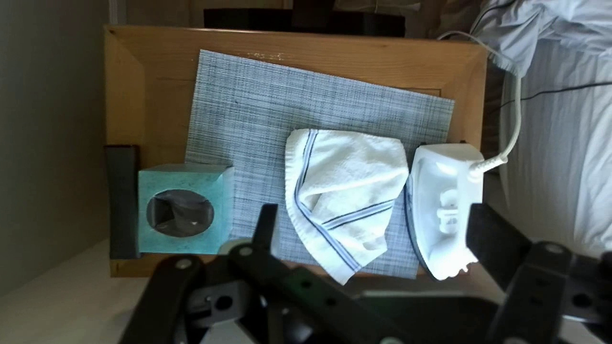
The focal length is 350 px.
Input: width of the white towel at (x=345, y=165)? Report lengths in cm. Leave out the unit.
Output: 18.3
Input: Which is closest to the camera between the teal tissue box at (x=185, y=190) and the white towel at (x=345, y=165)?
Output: teal tissue box
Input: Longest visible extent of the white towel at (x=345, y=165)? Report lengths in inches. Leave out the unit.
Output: 10.6
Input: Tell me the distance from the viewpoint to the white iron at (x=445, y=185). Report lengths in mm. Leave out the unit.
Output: 566
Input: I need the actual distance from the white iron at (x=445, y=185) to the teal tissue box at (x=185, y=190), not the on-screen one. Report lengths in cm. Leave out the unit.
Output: 39.8
